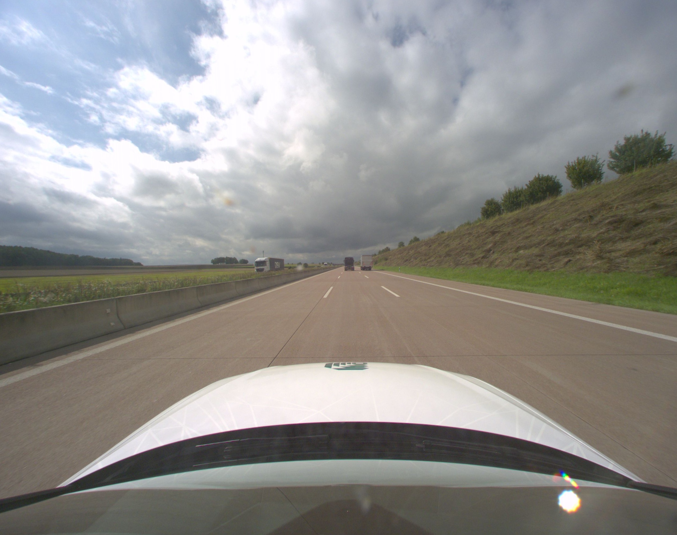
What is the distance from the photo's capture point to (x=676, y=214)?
14.5m

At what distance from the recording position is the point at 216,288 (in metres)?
11.8

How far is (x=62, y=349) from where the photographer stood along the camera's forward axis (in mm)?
5151

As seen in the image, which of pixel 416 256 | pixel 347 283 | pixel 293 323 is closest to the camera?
pixel 293 323

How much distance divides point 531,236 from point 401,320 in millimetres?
26602

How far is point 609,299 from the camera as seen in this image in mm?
9275

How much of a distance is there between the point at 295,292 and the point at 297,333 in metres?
9.03

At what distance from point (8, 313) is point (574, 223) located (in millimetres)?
31700

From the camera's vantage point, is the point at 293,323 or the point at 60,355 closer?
the point at 60,355

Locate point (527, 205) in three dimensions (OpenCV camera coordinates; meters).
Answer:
(27.82, -8.94, 37.93)

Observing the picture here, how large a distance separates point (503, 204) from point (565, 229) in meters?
28.6

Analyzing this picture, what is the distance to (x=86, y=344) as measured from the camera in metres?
5.46

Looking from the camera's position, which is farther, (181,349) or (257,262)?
(257,262)

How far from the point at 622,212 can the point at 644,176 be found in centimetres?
718

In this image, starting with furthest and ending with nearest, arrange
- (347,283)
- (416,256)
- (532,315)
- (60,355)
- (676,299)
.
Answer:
(416,256), (347,283), (676,299), (532,315), (60,355)

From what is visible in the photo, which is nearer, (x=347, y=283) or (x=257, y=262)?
(x=347, y=283)

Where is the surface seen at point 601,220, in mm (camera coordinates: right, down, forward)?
(19859, -3485, 19314)

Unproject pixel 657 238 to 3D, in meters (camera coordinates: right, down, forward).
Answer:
(16.89, -1.53, 13.52)

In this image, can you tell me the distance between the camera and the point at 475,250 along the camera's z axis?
3514cm

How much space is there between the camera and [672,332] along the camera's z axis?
17.7ft

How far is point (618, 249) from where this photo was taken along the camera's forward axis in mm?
15038

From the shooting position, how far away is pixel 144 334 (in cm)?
607

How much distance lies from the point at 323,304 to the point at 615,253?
57.7ft
